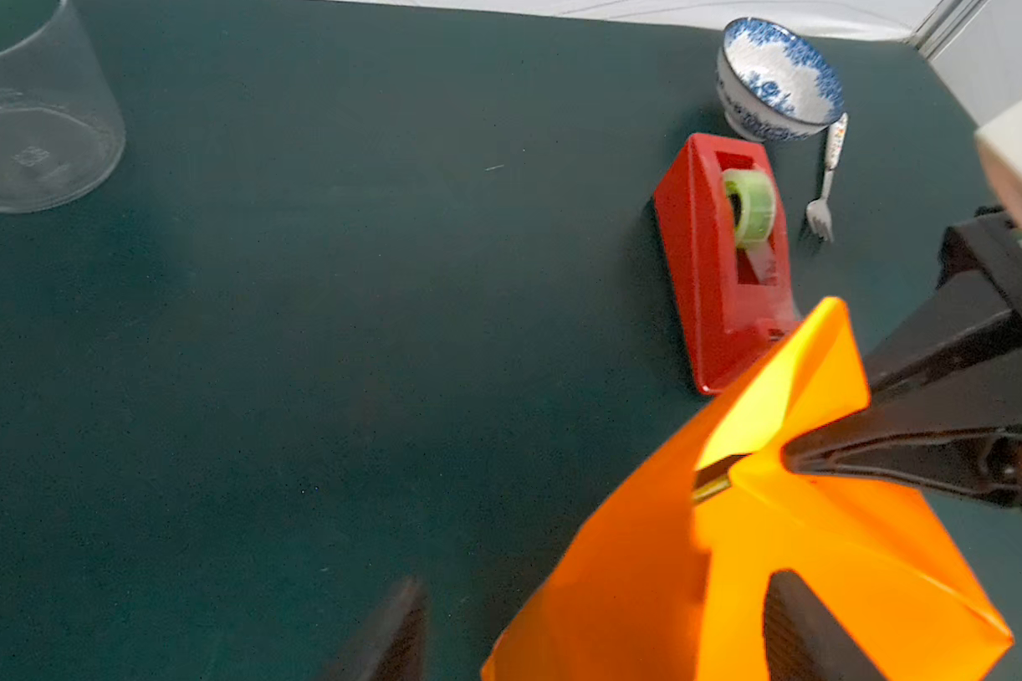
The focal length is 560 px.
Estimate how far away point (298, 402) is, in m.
0.276
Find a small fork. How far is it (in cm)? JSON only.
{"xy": [819, 206], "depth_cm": 48.9}
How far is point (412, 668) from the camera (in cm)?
8.8
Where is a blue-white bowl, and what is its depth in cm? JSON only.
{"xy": [778, 80], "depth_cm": 50.8}
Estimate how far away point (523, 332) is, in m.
0.336
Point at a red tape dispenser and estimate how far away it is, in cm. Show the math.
Position in the image: (713, 275)
Opposite edges: (669, 273), (789, 245)
Apparent size = √((789 - 669)² + (273 - 245)²) = 123 px
True size ≈ 7.8 cm
Distance from the camera = focal length · true size / apparent size = 560 · 7.8 / 123 = 35.5 cm
